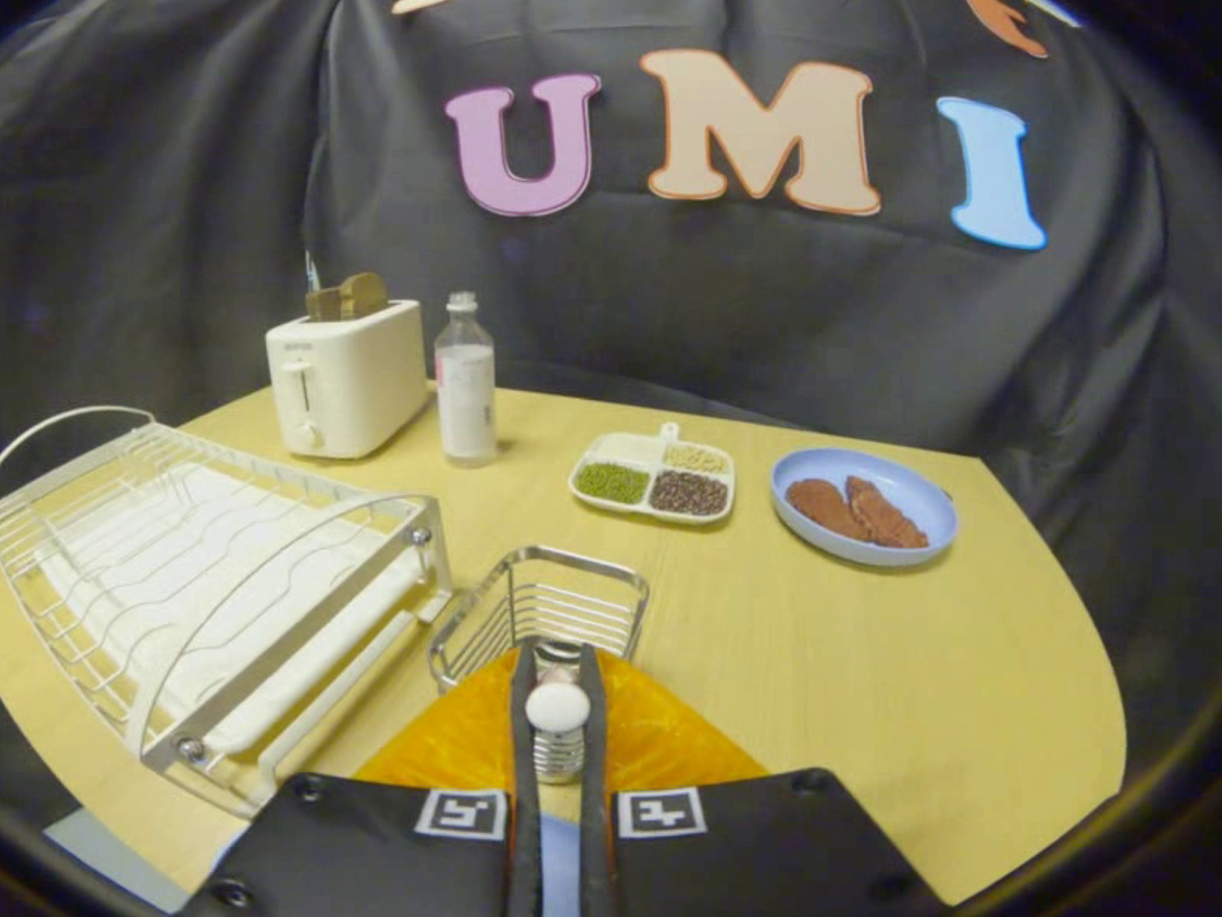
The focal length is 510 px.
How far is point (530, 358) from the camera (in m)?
0.878
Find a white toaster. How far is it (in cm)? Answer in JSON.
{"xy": [349, 375], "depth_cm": 50.3}
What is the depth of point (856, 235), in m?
0.591
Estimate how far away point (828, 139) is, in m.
0.537
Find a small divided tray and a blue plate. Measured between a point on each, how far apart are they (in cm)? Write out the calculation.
Small divided tray: at (660, 453), depth ≈ 54.6 cm
Blue plate: at (827, 464), depth ≈ 50.4 cm
Difference in the image plane ≈ 18.3 cm
Depth difference = 54.6 - 50.4 = 4.2 cm
Total distance = sqrt(difference in the image plane^2 + depth difference^2) = sqrt(18.3^2 + 4.2^2) = 18.8 cm
